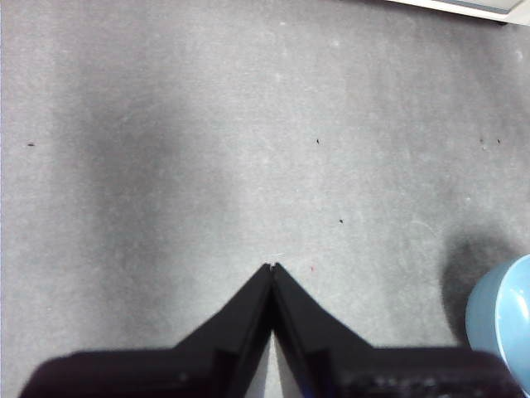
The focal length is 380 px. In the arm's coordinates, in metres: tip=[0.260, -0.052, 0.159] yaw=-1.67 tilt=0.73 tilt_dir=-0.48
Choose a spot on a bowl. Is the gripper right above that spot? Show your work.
Bowl: at (490, 313)
Where the gripper would land: (207, 298)
Gap right in the image ≈ 0.206 m
Gap up in the image ≈ -0.012 m
Image right, in the arm's axes = (cos(yaw), sin(yaw)) = (cos(-1.67), sin(-1.67)) = (-0.099, -0.995)
Image up, in the arm's axes = (-sin(yaw), cos(yaw)) = (0.995, -0.099)
Move = gap right × image right + gap up × image up = 0.206 × (-0.099, -0.995) + (-0.012) × (0.995, -0.099) = (-0.032, -0.204) m
New position = tip + move = (0.260, -0.052) + (-0.032, -0.204) = (0.228, -0.256) m
Distance to move = √((-0.032)² + (-0.204)²) = 0.206 m
Lined up (within 0.02 m)? 0.206 ≥ 0.02, so no
